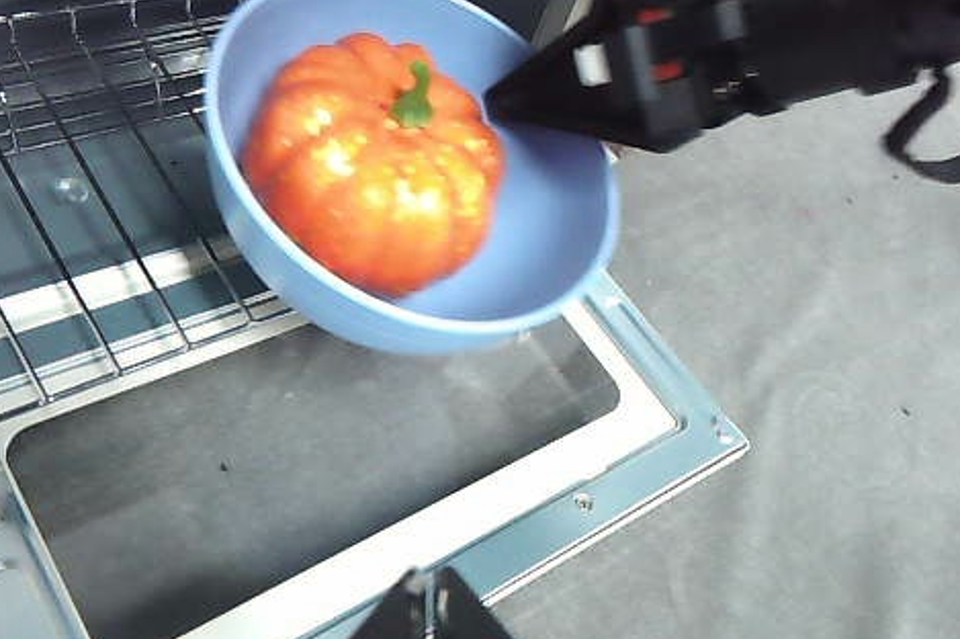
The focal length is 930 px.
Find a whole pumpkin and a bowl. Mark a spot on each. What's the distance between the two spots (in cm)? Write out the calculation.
Whole pumpkin: pixel (371, 160), depth ≈ 30.0 cm
Bowl: pixel (549, 261), depth ≈ 33.8 cm
Difference across the image ≈ 6.8 cm
Depth difference = 33.8 - 30.0 = 3.8 cm
Distance = √(difference across the image² + depth difference²) = √(6.8² + 3.8²) = 7.8 cm
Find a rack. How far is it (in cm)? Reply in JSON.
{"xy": [27, 148], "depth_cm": 39.3}
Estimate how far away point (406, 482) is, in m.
0.384
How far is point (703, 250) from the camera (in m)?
0.509
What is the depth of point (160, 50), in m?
0.412
